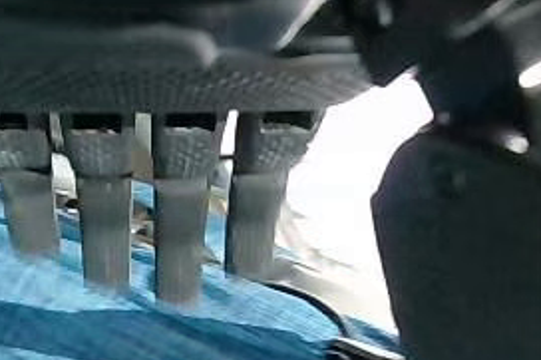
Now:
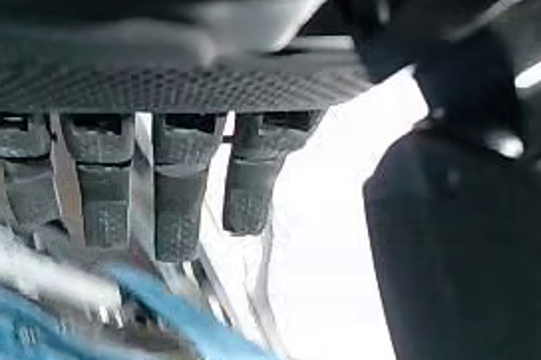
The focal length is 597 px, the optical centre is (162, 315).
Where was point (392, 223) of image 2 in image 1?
on the gripper
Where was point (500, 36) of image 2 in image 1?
on the gripper
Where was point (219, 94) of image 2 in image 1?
on the gripper
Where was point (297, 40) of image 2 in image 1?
on the gripper
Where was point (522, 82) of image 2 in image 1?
on the gripper
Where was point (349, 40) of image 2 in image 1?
on the gripper
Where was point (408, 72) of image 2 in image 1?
on the gripper
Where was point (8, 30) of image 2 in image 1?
on the gripper
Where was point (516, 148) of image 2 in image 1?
on the gripper
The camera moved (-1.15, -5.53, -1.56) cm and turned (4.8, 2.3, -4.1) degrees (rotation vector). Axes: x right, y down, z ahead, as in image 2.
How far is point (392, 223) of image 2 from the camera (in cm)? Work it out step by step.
Same point in image 1: it moves with the camera, so can't triangulate
Depth by eye ~ 6.6 cm
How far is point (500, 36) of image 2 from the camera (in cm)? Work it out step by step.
Same point in image 1: it moves with the camera, so can't triangulate
Depth by eye ~ 5.2 cm
